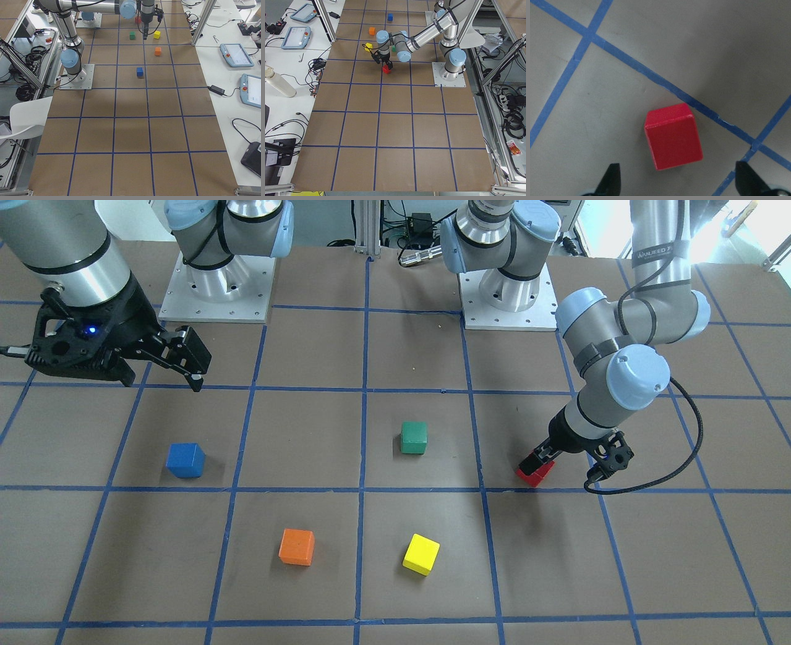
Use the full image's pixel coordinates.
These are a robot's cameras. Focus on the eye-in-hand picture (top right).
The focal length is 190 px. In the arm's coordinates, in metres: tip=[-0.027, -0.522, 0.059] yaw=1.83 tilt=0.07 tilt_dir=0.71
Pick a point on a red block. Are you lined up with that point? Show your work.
Red block: at (672, 136)
Where the gripper would land: (673, 153)
Gap right in the picture: about 0.000 m
Gap up in the picture: about 0.018 m
Picture right, in the arm's axes = (cos(yaw), sin(yaw)) = (cos(1.83), sin(1.83)) = (-0.256, 0.967)
Picture up, in the arm's axes = (-sin(yaw), cos(yaw)) = (-0.967, -0.256)
Move = gap right * picture right + gap up * picture up = 0.000 * (-0.256, 0.967) + 0.018 * (-0.967, -0.256) = (-0.017, -0.005) m
Target = tip + move = (-0.027, -0.522) + (-0.017, -0.005) = (-0.044, -0.527) m
Distance to move = sqrt((-0.017)^2 + (-0.005)^2) = 0.018 m
Lined up (within 0.02 m)? 0.018 < 0.02, so yes
